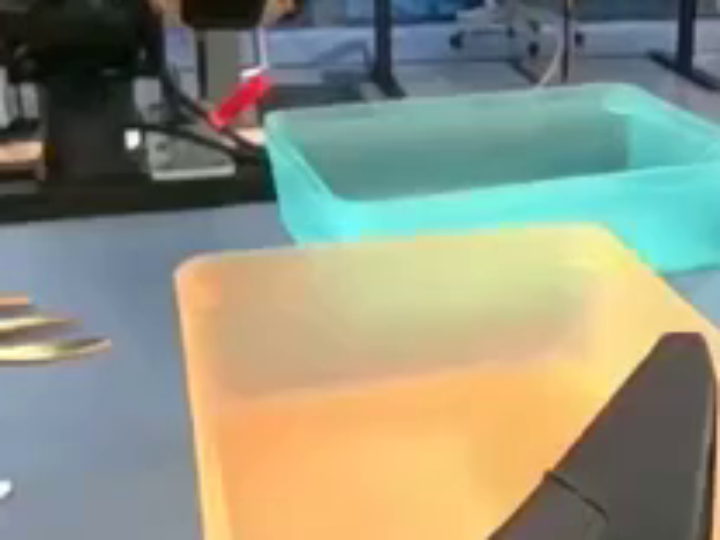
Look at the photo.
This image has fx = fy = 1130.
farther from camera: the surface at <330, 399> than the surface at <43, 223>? No
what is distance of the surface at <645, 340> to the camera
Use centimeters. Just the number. 45
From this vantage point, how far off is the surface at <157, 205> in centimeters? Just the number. 75
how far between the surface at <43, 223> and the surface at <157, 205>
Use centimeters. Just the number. 6
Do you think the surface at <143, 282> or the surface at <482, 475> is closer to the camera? surface at <482, 475>
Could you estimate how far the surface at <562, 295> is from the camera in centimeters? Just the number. 51
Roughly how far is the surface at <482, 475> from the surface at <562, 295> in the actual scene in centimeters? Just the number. 11
